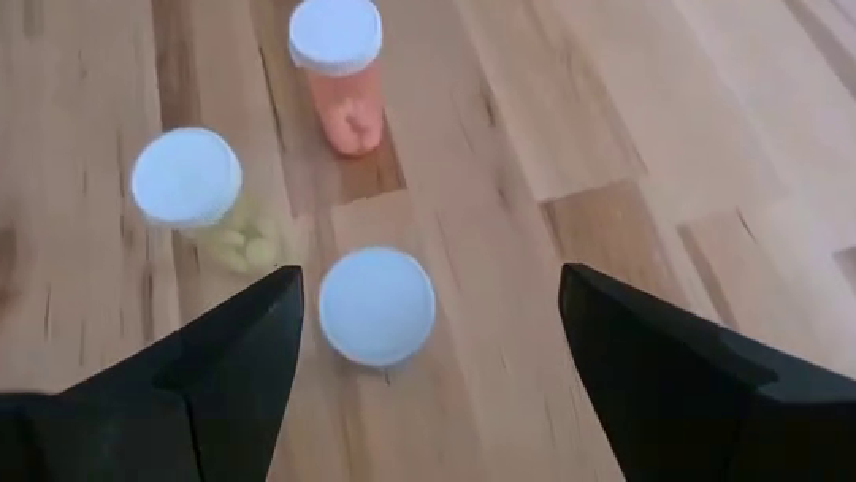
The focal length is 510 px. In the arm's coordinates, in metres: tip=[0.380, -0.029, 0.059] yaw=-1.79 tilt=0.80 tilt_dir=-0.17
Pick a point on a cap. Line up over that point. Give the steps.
Cap: at (376, 297)
Going straight down, the gripper lands at: (441, 289)
Error right in the image ~ -0.014 m
Error up in the image ~ -0.002 m
Image right, in the arm's axes = (cos(yaw), sin(yaw)) = (cos(-1.79), sin(-1.79)) = (-0.217, -0.976)
Image up, in the arm's axes = (-sin(yaw), cos(yaw)) = (0.976, -0.217)
Move = error right * image right + error up * image up = -0.014 * (-0.217, -0.976) + (-0.002) * (0.976, -0.217) = (0.001, 0.014) m
New position = tip + move = (0.380, -0.029) + (0.001, 0.014) = (0.381, -0.015) m
Distance to move = sqrt(0.001**2 + 0.014**2) = 0.014 m
Lined up before moving (within 0.02 m)? 0.014 < 0.02, so yes
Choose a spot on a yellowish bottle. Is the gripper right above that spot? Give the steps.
Yellowish bottle: at (191, 197)
Going straight down, the gripper lands at: (441, 289)
Error right in the image ~ -0.059 m
Error up in the image ~ 0.023 m
Image right, in the arm's axes = (cos(yaw), sin(yaw)) = (cos(-1.79), sin(-1.79)) = (-0.217, -0.976)
Image up, in the arm's axes = (-sin(yaw), cos(yaw)) = (0.976, -0.217)
Move = error right * image right + error up * image up = -0.059 * (-0.217, -0.976) + 0.023 * (0.976, -0.217) = (0.035, 0.053) m
New position = tip + move = (0.380, -0.029) + (0.035, 0.053) = (0.415, 0.024) m
Distance to move = sqrt(0.035**2 + 0.053**2) = 0.064 m
Lined up (within 0.02 m)? 0.064 >= 0.02, so no
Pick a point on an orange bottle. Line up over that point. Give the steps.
Orange bottle: at (335, 30)
Going straight down, the gripper lands at: (441, 289)
Error right in the image ~ -0.026 m
Error up in the image ~ 0.072 m
Image right, in the arm's axes = (cos(yaw), sin(yaw)) = (cos(-1.79), sin(-1.79)) = (-0.217, -0.976)
Image up, in the arm's axes = (-sin(yaw), cos(yaw)) = (0.976, -0.217)
Move = error right * image right + error up * image up = -0.026 * (-0.217, -0.976) + 0.072 * (0.976, -0.217) = (0.076, 0.010) m
New position = tip + move = (0.380, -0.029) + (0.076, 0.010) = (0.456, -0.019) m
Distance to move = sqrt(0.076**2 + 0.010**2) = 0.077 m
Lined up before moving (within 0.02 m)? 0.077 >= 0.02, so no
